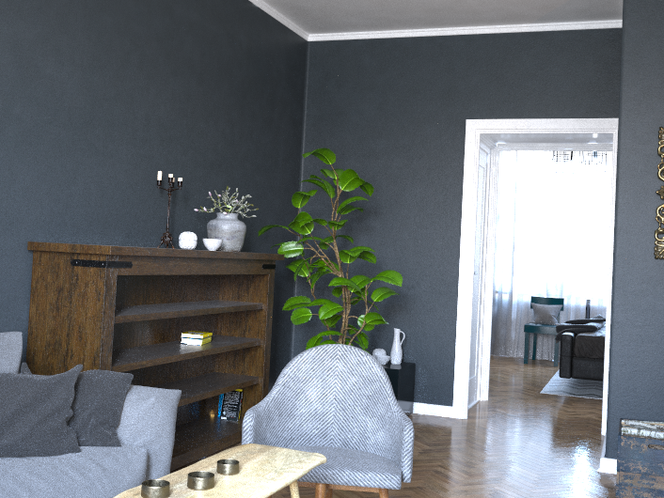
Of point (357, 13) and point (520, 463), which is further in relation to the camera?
point (357, 13)

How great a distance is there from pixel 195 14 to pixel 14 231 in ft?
6.71

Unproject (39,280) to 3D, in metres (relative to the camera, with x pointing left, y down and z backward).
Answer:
(1.35, 0.14, -3.84)

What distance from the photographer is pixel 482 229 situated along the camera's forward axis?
7.08m

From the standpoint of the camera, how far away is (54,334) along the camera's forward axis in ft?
12.5

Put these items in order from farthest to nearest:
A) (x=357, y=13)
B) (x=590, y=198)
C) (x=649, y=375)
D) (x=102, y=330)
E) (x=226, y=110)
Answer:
1. (x=590, y=198)
2. (x=357, y=13)
3. (x=226, y=110)
4. (x=649, y=375)
5. (x=102, y=330)

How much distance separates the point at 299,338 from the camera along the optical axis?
684cm

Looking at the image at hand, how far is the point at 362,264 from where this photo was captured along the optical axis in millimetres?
6670

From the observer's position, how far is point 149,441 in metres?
3.31

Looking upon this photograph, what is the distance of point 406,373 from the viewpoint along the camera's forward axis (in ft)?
20.4

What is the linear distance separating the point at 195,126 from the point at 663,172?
283 cm

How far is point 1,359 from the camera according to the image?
3.24m

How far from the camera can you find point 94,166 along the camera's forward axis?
4285 millimetres

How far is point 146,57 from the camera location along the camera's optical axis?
4670 mm

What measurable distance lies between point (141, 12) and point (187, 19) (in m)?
0.51

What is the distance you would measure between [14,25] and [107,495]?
2105 millimetres

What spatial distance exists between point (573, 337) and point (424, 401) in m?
2.05

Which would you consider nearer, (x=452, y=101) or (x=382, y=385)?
(x=382, y=385)

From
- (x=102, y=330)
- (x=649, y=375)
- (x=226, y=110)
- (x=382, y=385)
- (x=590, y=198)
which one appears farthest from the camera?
(x=590, y=198)

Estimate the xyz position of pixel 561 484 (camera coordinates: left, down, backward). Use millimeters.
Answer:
(-1251, 1281, -4585)

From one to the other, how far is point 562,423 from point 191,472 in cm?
469

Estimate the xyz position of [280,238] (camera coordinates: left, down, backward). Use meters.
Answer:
(0.40, -0.09, -6.56)

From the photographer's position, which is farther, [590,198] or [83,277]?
[590,198]
